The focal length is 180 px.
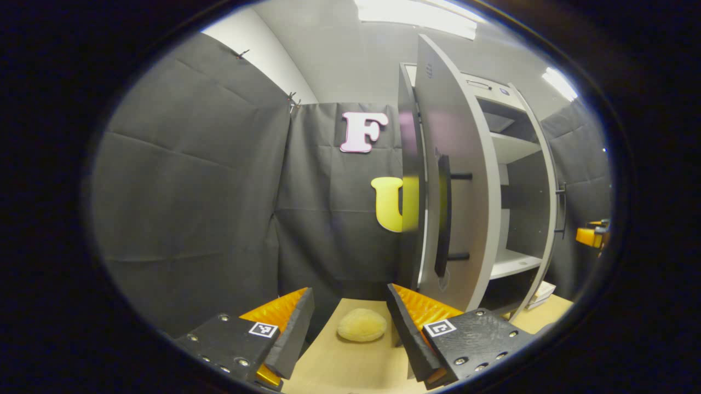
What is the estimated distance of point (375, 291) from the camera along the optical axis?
0.86m

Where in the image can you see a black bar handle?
(442, 216)

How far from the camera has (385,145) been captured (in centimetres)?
98.5

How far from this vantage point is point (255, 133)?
749 millimetres

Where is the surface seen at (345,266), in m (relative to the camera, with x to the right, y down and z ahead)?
(-0.023, 0.403, 0.874)

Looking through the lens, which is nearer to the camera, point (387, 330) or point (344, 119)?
point (387, 330)

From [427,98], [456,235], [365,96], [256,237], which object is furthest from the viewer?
[365,96]

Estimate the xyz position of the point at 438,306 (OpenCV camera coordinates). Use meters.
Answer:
(0.064, 0.086, 0.090)

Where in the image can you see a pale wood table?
[339,366]

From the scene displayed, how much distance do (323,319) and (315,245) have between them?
0.59 m

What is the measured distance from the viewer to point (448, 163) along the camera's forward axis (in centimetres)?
16.6

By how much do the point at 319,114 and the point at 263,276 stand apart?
117.5 centimetres

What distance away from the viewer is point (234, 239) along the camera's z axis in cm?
61.2

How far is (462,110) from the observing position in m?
0.16

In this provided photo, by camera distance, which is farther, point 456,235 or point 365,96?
point 365,96

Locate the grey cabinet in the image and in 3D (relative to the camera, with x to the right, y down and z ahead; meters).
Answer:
[493,180], at (0.140, -0.021, 0.127)

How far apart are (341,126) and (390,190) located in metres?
0.56

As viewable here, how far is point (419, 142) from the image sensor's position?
0.40 m

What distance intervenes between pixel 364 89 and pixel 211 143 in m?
2.60

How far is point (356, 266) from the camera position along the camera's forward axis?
871mm
